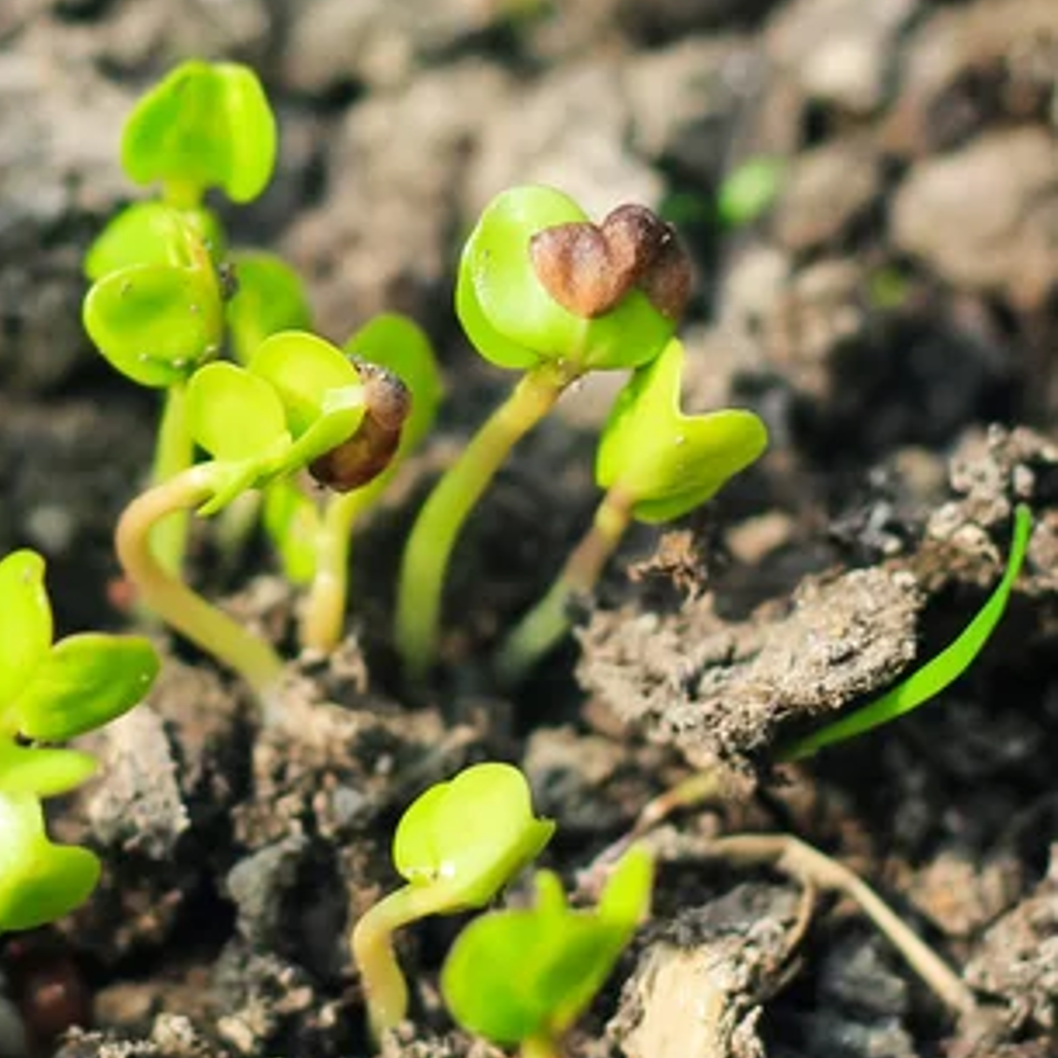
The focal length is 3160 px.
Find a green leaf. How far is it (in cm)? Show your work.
Position in the image: (934, 667)
Edge pixels: (782, 761), (1031, 529)
Size in pixels = √((1031 - 782)² + (761 - 529)²) = 340 px
Physical size ≈ 1.7 cm
Distance from the camera = focal length · physical size / size in pixels = 3160 · 1.7 / 340 = 15.8 cm
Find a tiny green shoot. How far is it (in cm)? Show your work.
Position in the image: (546, 338)
Edge pixels: (397, 646), (626, 206)
Size in pixels = √((626 - 397)² + (646 - 206)²) = 496 px
Physical size ≈ 2.5 cm
Distance from the camera = focal length · physical size / size in pixels = 3160 · 2.5 / 496 = 15.9 cm
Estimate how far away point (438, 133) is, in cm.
21.0
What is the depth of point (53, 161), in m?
0.197
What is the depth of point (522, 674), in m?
0.181
